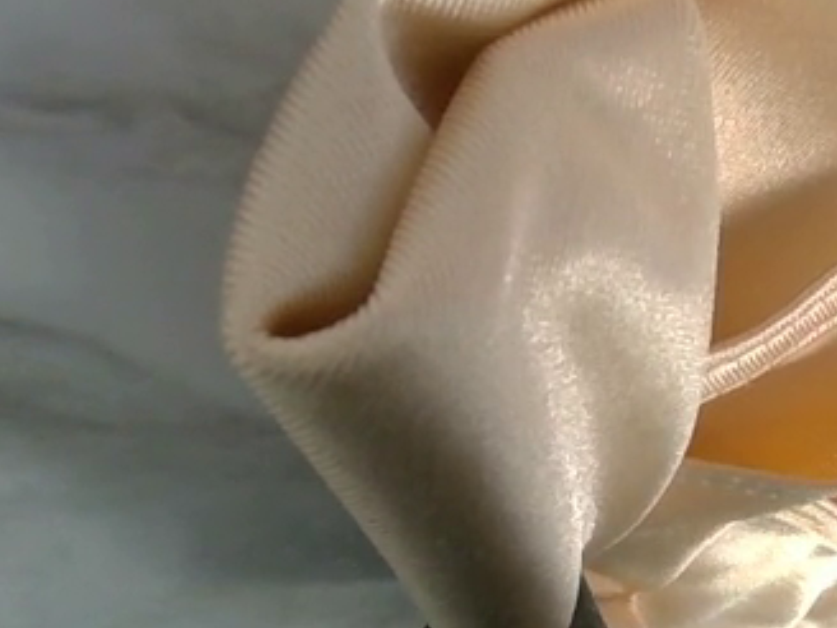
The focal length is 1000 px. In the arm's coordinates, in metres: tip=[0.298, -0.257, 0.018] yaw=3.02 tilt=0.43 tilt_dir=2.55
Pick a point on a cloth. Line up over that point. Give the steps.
Cloth: at (741, 182)
Where the gripper would land: (523, 577)
Gap right in the image ≈ 0.026 m
Gap up in the image ≈ 0.071 m
Image right, in the arm's axes = (cos(yaw), sin(yaw)) = (cos(3.02), sin(3.02)) = (-0.993, 0.121)
Image up, in the arm's axes = (-sin(yaw), cos(yaw)) = (-0.121, -0.993)
Move = gap right × image right + gap up × image up = 0.026 × (-0.993, 0.121) + 0.071 × (-0.121, -0.993) = (-0.034, -0.067) m
New position = tip + move = (0.298, -0.257) + (-0.034, -0.067) = (0.264, -0.324) m
Distance to move = √((-0.034)² + (-0.067)²) = 0.075 m
Already lined up (within 0.02 m)? 0.075 ≥ 0.02, so no
